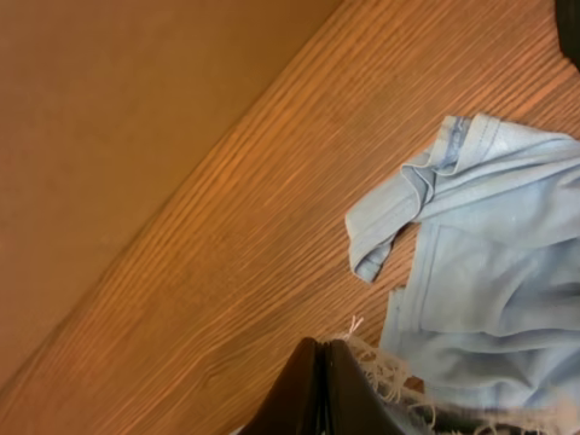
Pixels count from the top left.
Input: please estimate depth for the surface at [97, 149]
Report lengths in cm.
Output: I'd say 31.8 cm.
Input: please estimate depth for the surface at [279, 83]
Report lengths in cm.
Output: 34.7 cm or so.
Input: Can you measure the surface at [183, 74] to the surface at [473, 320] in cm?
Output: It comes to 26.6 cm.
Input: Guess how far the surface at [473, 320] is from the lens. Report lengths in cm.
Output: About 23.2 cm from the camera.
Input: Find the depth of the surface at [409, 207]. Report lengths in cm.
Output: 25.4 cm.
Input: distance camera the surface at [206, 110]
Report lengths in cm.
Output: Maybe 34.2 cm.
